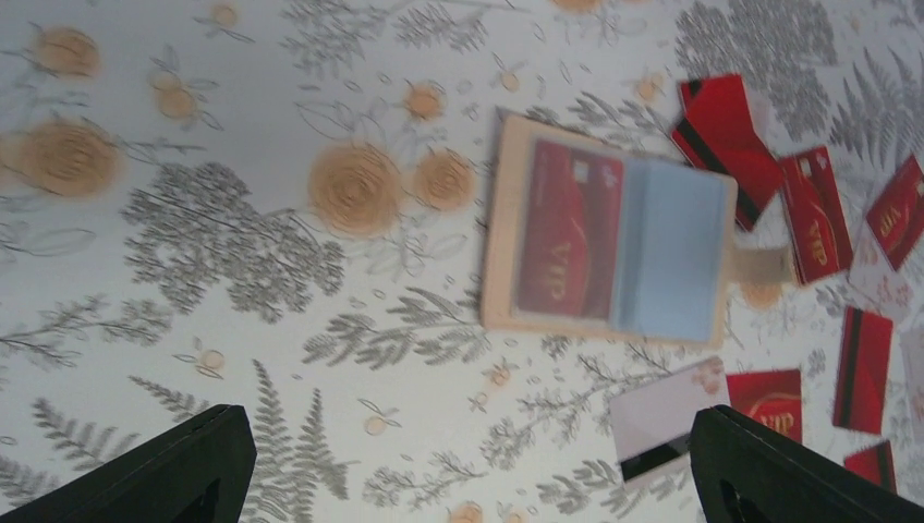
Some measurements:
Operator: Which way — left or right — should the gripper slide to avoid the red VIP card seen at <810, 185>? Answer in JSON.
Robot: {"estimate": "left"}
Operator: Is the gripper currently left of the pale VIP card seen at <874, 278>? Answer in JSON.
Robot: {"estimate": true}
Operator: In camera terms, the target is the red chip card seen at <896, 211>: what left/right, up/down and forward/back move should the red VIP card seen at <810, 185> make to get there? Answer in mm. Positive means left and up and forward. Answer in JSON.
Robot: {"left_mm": -92, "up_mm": -14, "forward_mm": 36}
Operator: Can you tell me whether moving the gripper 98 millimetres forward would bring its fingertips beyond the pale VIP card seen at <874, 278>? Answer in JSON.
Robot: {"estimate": false}
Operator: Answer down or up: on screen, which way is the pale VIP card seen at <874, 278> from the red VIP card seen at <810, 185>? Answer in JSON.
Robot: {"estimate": "down"}
